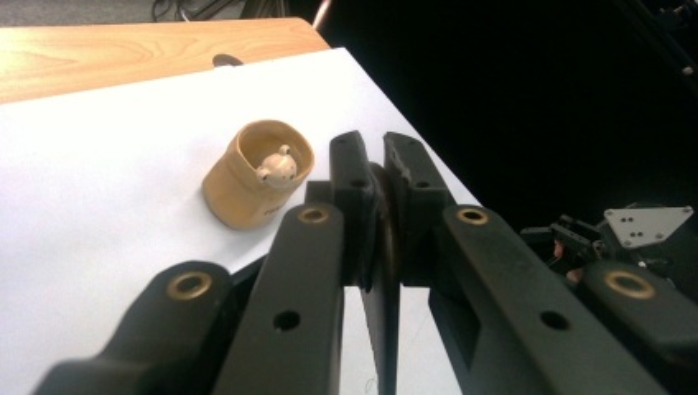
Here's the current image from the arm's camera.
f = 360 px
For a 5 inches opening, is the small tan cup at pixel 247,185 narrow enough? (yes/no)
yes
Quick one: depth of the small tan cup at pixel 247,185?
roughly 29.3 centimeters
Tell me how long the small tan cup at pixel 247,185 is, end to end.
roughly 10.7 centimeters
